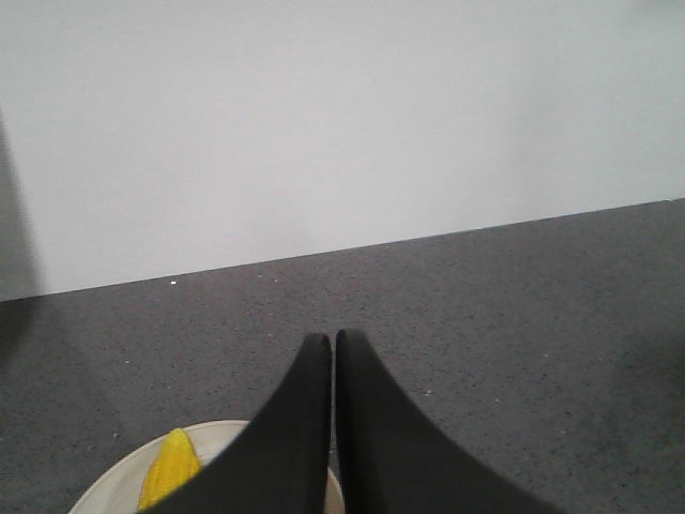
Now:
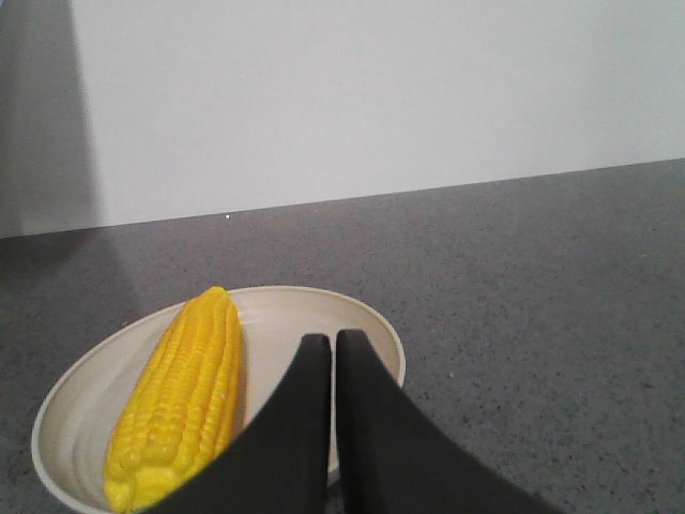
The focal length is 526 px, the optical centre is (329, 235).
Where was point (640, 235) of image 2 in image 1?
[543, 321]
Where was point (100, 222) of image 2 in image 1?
[42, 290]
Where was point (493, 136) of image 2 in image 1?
[422, 197]
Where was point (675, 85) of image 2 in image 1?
[582, 147]
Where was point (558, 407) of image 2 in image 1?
out of view
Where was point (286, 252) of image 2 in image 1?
[234, 340]
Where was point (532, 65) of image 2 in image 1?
[456, 136]
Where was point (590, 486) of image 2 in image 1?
out of view
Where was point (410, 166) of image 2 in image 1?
[346, 225]
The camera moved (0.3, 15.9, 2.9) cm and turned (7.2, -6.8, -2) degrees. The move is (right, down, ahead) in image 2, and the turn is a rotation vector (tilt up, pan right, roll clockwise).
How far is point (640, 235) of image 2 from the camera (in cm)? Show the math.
Match in image 1: (543, 321)
Lens distortion: small
Without the rotation = (543, 321) rotated by (-7.2, 6.8, 2) degrees = (623, 407)
Disparity in y = 407 - 235 = 172 px
Pixels from centre = 407 - 235 = 172 px
Depth = (focal length * move down - pixels from centre * move ahead) / disparity = (526 * 15.9 - 172 * 2.9) / 172 = (8363.4 - 498.8) / 172 = 7864.6 / 172 = 45.7 cm
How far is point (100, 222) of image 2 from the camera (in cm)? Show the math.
Match in image 1: (42, 290)
Lens distortion: small
Without the rotation = (42, 290) rotated by (-7.2, 6.8, 2) degrees = (111, 344)
Disparity in y = 344 - 222 = 122 px
Pixels from centre = 344 - 235 = 109 px
Depth = (focal length * move down - pixels from centre * move ahead) / disparity = (526 * 15.9 - 109 * 2.9) / 122 = (8363.4 - 316.1) / 122 = 8047.3 / 122 = 66.0 cm
